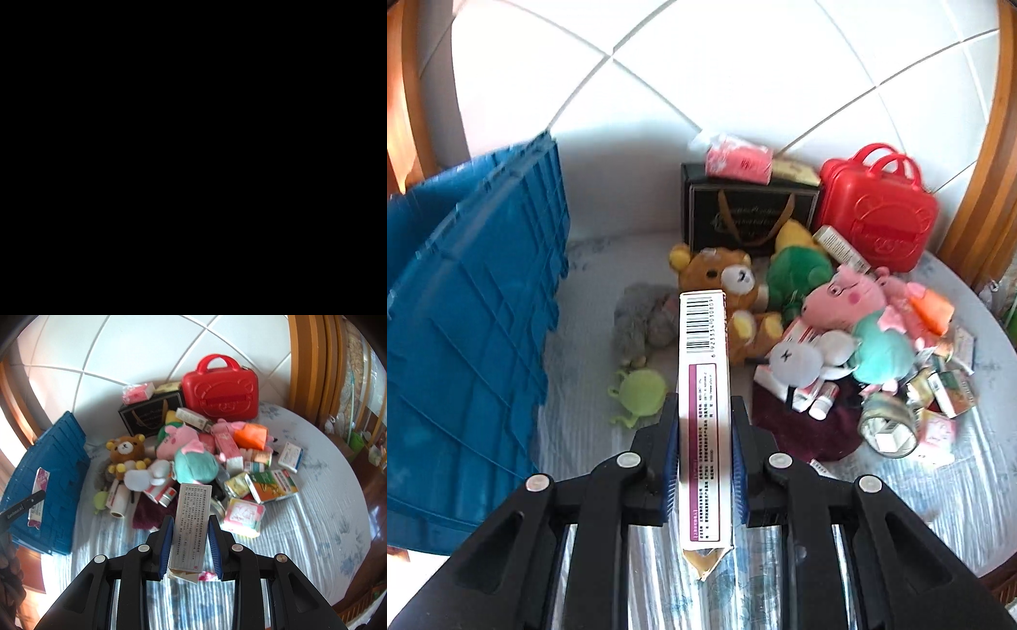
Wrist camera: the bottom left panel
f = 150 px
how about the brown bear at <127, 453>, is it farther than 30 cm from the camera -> yep
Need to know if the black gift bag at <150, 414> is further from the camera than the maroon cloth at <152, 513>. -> yep
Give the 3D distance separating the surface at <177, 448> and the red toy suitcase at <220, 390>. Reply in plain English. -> Approximately 29.6 cm.
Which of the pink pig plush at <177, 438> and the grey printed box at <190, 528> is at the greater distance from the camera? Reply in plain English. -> That's the pink pig plush.
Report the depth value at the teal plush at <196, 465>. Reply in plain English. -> Roughly 33.7 cm from the viewpoint.
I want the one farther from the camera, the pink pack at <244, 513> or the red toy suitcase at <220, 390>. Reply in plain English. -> Probably the red toy suitcase.
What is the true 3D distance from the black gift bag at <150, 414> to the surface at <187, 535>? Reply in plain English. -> 56.8 cm or so.
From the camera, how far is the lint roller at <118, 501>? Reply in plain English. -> I'd estimate 41.7 cm.
